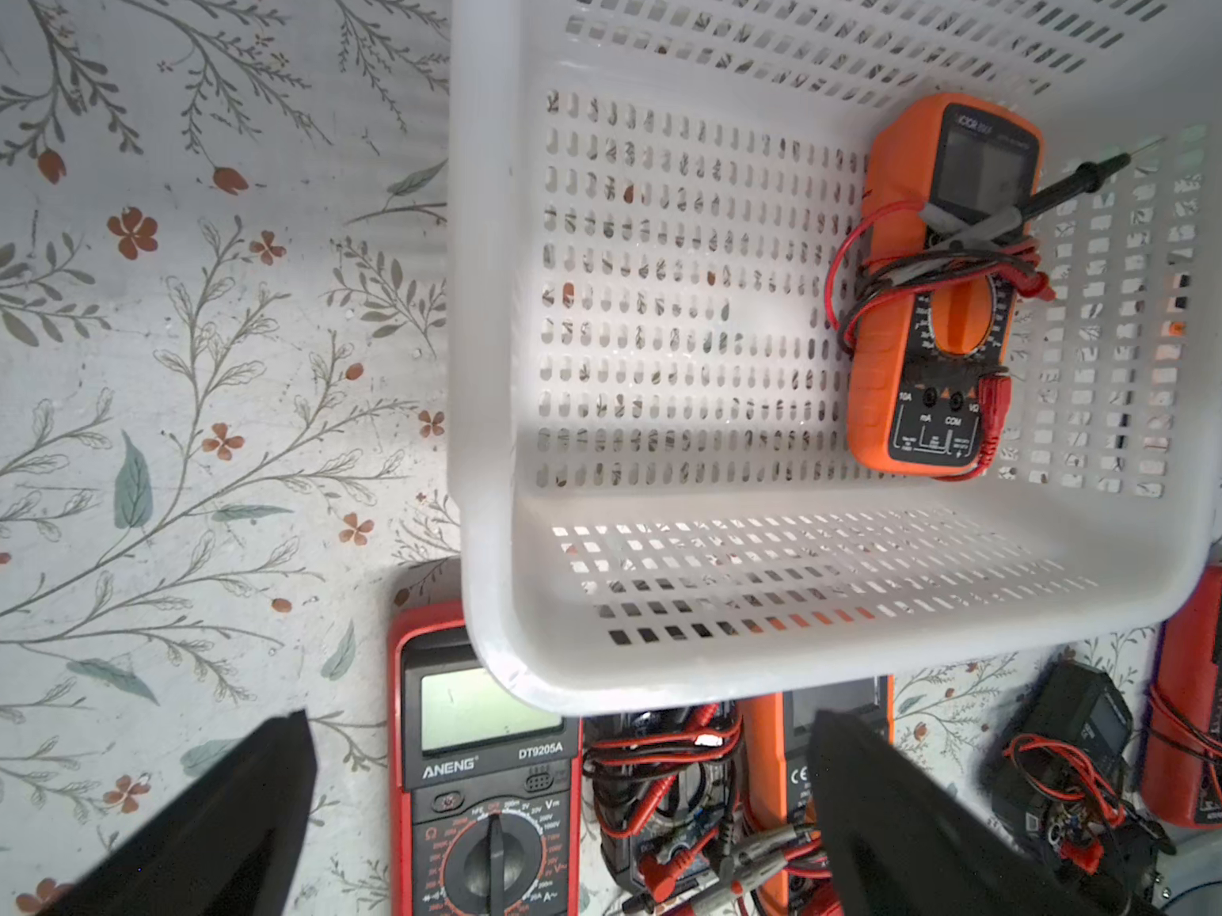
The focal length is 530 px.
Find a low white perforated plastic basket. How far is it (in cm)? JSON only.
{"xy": [694, 557], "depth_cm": 23.3}
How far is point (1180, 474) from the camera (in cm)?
24.8
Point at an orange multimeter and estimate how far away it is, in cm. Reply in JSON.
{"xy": [958, 155], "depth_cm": 26.0}
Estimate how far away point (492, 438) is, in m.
0.146
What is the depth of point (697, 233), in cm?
27.2
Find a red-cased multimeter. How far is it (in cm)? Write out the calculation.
Pixel: (483, 755)
Edges: (390, 758), (579, 758)
Size in pixels = 579 - 390 = 189 px
Physical size ≈ 8.4 cm
Depth = focal length × physical size / size in pixels = 530 × 8.4 / 189 = 23.6 cm
